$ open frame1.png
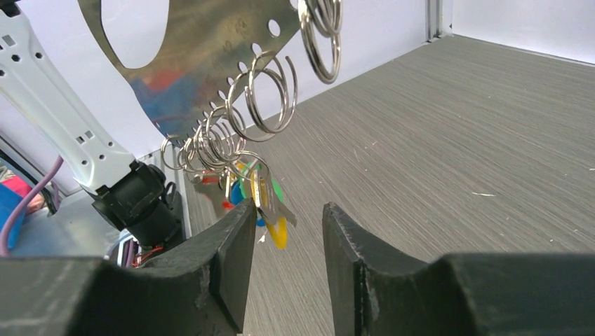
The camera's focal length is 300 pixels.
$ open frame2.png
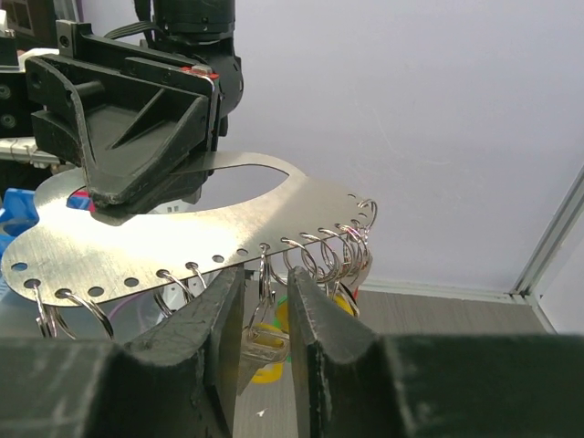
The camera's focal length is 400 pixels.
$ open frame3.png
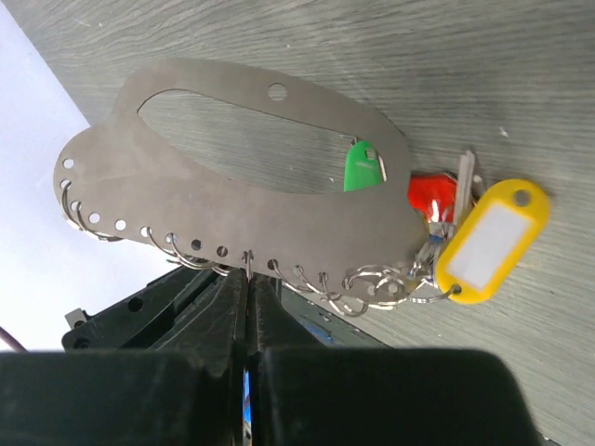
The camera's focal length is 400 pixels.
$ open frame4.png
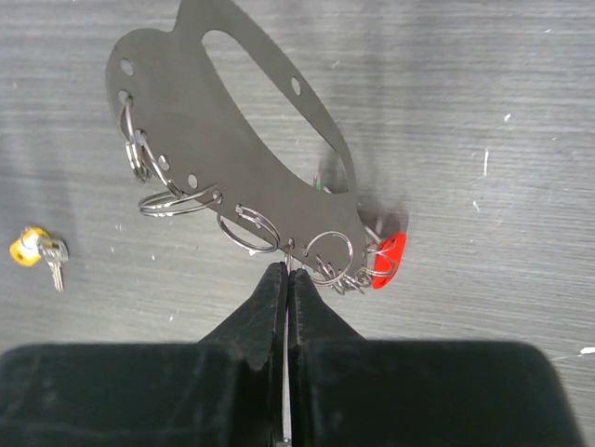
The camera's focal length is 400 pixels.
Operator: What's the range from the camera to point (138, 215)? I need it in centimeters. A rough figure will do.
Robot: About 29 cm.
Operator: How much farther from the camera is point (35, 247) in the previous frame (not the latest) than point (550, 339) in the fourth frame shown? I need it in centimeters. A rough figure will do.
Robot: 40 cm.
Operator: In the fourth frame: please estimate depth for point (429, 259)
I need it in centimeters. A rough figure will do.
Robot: About 25 cm.
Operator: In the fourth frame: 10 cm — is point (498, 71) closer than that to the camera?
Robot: No.
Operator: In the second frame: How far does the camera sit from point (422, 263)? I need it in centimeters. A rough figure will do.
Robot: About 99 cm.
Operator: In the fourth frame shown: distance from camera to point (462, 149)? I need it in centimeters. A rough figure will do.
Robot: About 22 cm.
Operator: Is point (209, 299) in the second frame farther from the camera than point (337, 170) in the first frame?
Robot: No.
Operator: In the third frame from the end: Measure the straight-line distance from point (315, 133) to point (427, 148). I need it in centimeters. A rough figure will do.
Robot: About 23 cm.
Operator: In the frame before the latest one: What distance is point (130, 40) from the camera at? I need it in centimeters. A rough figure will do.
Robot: About 30 cm.
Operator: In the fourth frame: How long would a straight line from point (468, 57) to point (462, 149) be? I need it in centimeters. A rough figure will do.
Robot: About 5 cm.
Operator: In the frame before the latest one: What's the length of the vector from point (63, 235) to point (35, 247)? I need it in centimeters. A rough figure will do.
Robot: About 5 cm.
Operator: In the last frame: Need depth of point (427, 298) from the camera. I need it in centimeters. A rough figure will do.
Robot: About 26 cm.
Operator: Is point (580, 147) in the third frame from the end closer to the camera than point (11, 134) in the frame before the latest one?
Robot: No.
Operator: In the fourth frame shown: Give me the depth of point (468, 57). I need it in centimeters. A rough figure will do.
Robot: About 20 cm.
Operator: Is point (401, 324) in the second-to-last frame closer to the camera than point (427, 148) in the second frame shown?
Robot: Yes.
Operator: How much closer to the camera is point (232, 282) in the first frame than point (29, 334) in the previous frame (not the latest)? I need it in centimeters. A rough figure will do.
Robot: 58 cm.
